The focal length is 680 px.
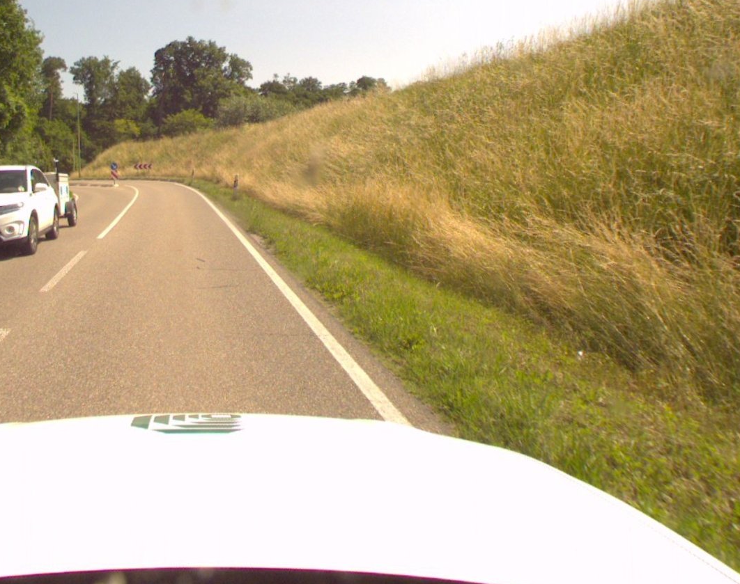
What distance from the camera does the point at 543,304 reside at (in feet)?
25.2

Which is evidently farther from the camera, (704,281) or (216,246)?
(216,246)

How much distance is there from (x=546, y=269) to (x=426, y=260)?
233 cm

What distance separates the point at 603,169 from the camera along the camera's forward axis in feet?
30.9

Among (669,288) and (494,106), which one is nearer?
(669,288)

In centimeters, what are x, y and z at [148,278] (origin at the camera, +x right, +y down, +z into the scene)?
(-285, -10, 849)

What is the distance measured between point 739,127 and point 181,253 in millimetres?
7347

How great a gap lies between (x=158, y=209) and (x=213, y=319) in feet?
52.0

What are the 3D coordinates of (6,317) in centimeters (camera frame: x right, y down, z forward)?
(-357, 33, 621)

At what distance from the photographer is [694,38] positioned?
11.7 m

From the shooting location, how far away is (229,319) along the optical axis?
6469mm

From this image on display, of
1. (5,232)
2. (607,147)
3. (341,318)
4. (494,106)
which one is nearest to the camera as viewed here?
(341,318)

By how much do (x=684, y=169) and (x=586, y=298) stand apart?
2.02 meters

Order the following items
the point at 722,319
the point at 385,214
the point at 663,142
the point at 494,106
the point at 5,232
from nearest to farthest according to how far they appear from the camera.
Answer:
the point at 722,319 < the point at 663,142 < the point at 5,232 < the point at 385,214 < the point at 494,106

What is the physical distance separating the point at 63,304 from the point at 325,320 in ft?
9.19

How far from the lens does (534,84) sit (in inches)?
626

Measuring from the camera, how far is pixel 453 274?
9.02 meters

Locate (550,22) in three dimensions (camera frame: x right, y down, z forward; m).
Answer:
(4.70, -7.18, 19.29)

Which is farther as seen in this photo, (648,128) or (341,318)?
(648,128)

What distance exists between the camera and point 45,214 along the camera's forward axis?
11798 millimetres

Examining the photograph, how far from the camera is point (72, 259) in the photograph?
398 inches

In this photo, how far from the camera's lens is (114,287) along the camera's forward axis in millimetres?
7869

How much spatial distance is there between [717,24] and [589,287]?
7442 mm
